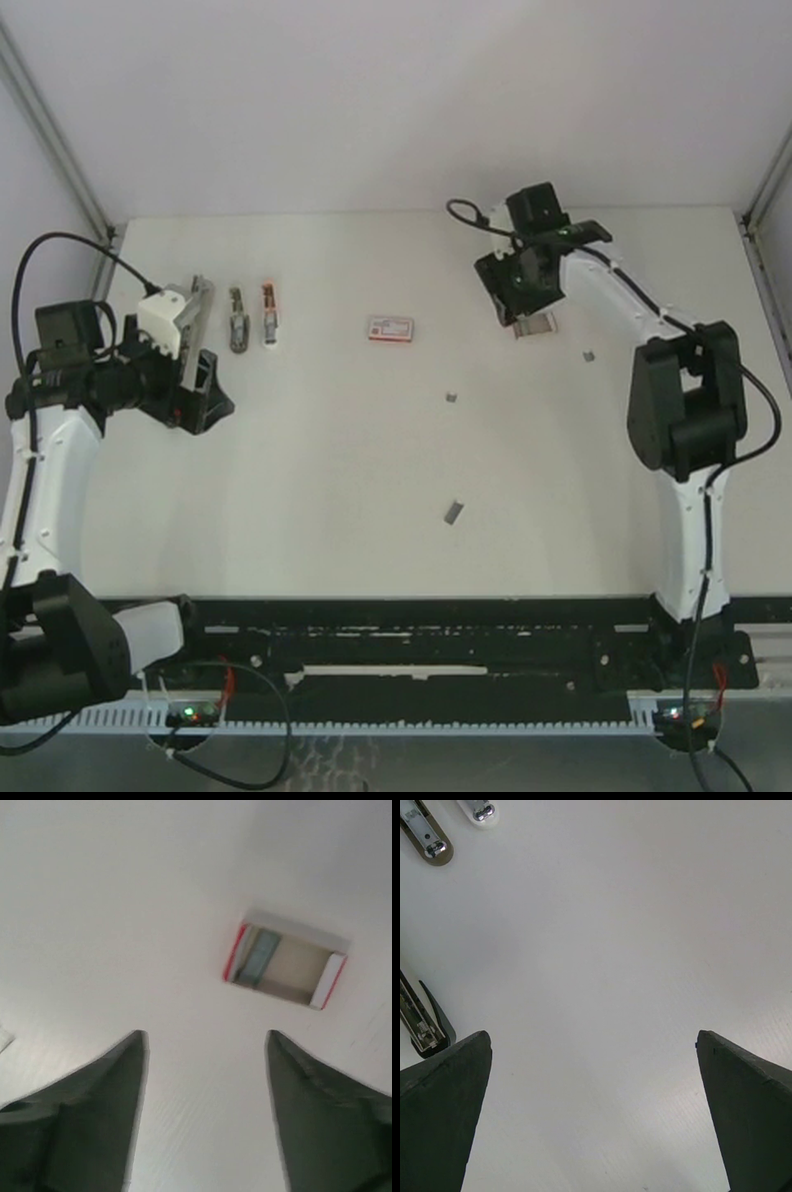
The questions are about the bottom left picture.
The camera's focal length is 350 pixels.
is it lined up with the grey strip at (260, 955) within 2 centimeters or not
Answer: No.
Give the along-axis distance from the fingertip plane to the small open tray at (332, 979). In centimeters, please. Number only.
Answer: 6.8
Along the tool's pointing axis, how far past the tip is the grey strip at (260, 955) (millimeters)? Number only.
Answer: 74
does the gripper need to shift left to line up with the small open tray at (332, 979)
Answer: No.
